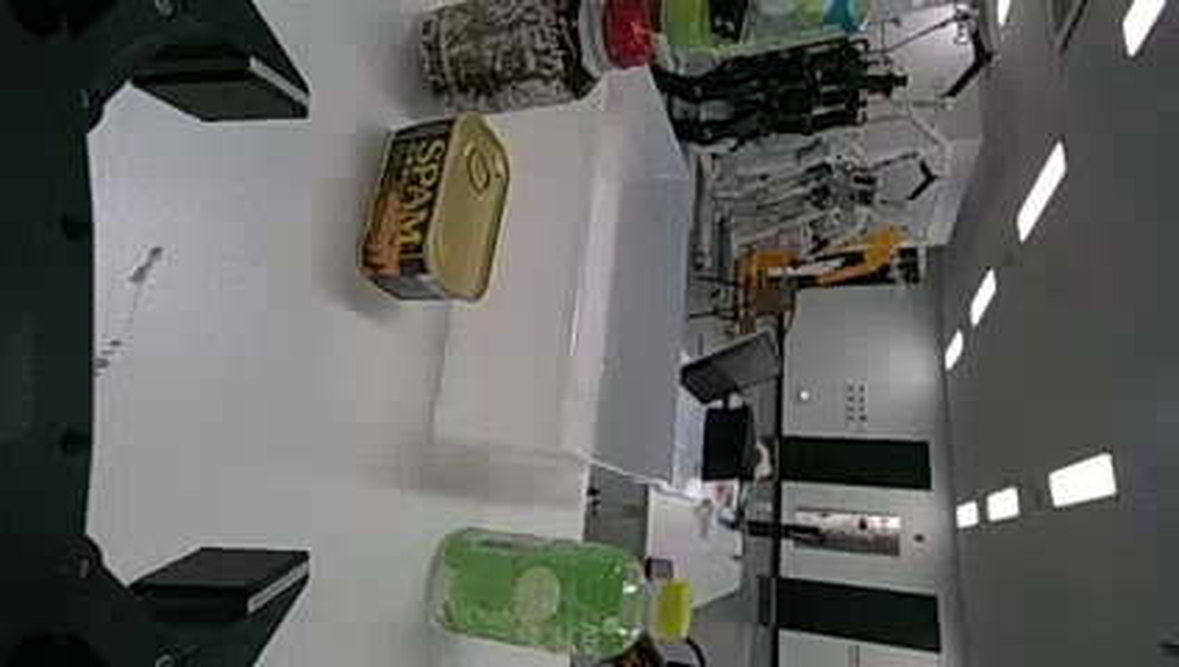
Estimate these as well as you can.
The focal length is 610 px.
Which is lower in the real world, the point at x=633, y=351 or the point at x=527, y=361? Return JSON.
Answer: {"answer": "point at x=633, y=351"}
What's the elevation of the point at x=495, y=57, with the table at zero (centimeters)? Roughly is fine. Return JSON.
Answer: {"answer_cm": 6}
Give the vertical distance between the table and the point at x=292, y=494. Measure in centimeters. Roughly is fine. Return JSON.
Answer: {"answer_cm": 0}
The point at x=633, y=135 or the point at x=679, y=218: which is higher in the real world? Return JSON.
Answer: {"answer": "point at x=679, y=218"}
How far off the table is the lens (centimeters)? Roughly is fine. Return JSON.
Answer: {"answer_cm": 23}
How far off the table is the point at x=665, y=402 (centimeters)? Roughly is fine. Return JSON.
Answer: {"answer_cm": 7}
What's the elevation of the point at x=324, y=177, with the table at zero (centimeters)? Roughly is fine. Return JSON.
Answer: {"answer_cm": 0}
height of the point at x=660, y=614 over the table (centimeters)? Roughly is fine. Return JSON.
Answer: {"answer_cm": 14}
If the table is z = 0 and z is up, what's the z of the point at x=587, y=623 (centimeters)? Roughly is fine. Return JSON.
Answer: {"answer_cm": 10}
